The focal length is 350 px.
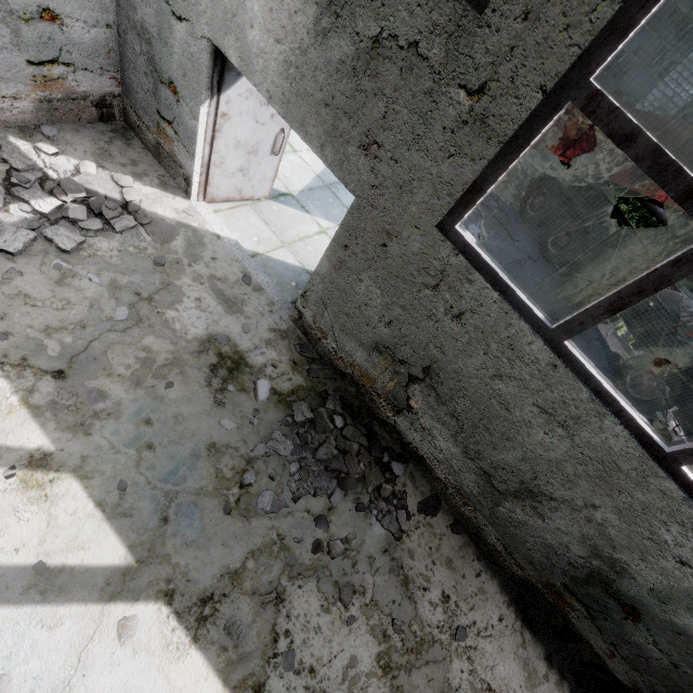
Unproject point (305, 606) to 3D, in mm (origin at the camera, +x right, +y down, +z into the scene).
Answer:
(-411, 2633, 3504)

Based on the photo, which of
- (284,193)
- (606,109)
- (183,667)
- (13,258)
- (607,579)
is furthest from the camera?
(284,193)

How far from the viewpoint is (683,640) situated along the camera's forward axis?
3357 mm

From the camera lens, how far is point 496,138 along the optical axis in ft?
8.05

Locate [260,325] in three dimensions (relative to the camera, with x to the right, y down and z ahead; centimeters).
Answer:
(-121, -30, 485)

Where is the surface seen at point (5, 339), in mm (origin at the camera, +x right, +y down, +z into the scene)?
(-3413, -71, 3473)

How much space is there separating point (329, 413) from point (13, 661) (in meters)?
3.28

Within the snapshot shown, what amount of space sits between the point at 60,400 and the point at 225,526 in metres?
2.06

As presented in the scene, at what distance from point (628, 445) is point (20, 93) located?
784 centimetres

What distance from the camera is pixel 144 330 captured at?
4121mm

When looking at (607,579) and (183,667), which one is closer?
(183,667)

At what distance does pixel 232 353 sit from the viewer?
14.7ft

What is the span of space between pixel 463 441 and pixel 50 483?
4.12 m

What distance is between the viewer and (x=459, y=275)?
10.2 feet

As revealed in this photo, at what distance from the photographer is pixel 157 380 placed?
3.92m

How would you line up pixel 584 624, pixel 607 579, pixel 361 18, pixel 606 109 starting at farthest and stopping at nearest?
pixel 584 624
pixel 607 579
pixel 361 18
pixel 606 109

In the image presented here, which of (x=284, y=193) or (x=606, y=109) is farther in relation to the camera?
(x=284, y=193)

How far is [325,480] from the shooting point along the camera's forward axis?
4188mm

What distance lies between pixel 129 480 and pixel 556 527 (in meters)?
4.43

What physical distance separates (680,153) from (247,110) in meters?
9.02

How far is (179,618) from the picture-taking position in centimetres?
305

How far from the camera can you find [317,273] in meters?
4.28

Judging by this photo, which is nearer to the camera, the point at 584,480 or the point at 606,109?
the point at 606,109
